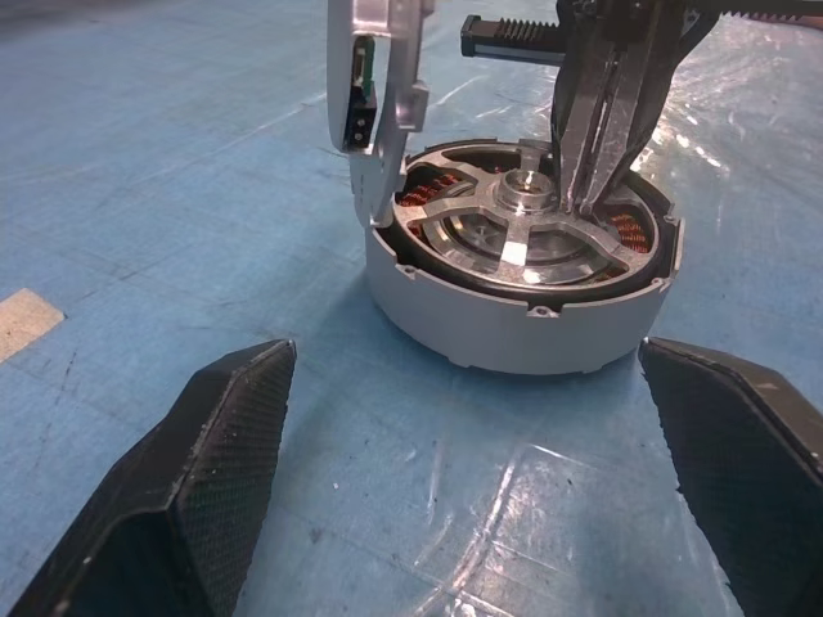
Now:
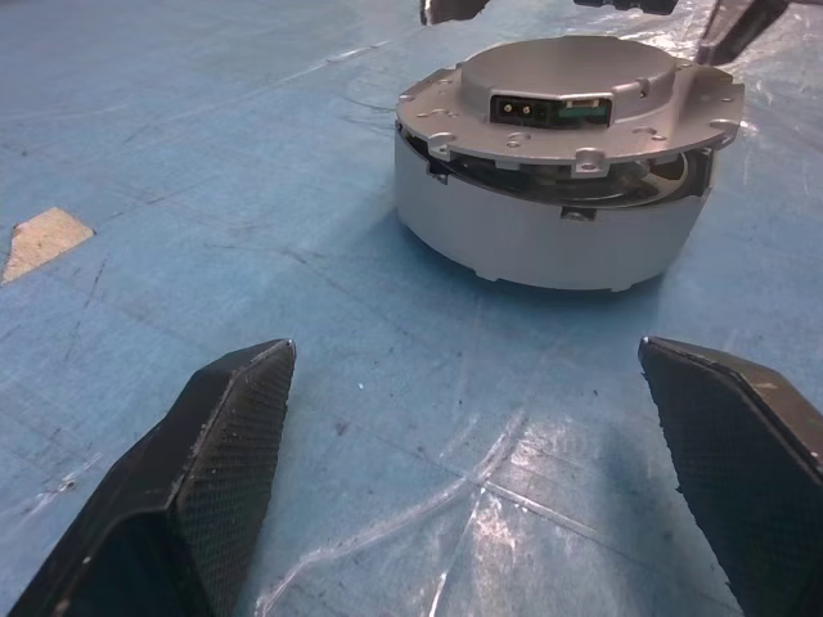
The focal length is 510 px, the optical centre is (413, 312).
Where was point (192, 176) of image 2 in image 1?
[165, 246]
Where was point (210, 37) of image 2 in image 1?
[184, 81]
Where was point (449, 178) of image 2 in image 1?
[417, 271]
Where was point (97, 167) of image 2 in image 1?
[68, 239]
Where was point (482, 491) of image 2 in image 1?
[457, 603]
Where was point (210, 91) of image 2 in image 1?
[184, 145]
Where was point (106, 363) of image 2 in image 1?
[77, 470]
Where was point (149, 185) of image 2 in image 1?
[122, 258]
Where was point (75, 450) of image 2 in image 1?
hidden
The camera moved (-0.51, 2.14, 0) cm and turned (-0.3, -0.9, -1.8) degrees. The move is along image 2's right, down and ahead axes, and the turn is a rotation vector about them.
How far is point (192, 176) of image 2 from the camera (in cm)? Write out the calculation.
In image 1: (165, 246)
Lens distortion: small
Without the rotation = (165, 246) rotated by (0.3, 0.9, 1.8) degrees = (177, 236)
Disparity in y = 236 - 176 = 60 px
Pixels from centre = 236 - 312 = -76 px
Depth = (focal length × move down - pixels from centre × move ahead) / disparity = (510 × 2.14 - (-76) × 0) / 60 = (1091.4 - 0) / 60 = 1091.4 / 60 = 18.2 cm
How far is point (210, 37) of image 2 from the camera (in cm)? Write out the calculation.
In image 1: (184, 81)
Lens distortion: small
Without the rotation = (184, 81) rotated by (0.3, 0.9, 1.8) degrees = (200, 72)
Disparity in y = 72 - 37 = 35 px
Pixels from centre = 72 - 312 = -240 px
Depth = (focal length × move down - pixels from centre × move ahead) / disparity = (510 × 2.14 - (-240) × 0) / 35 = (1091.4 - 0) / 35 = 1091.4 / 35 = 31.2 cm
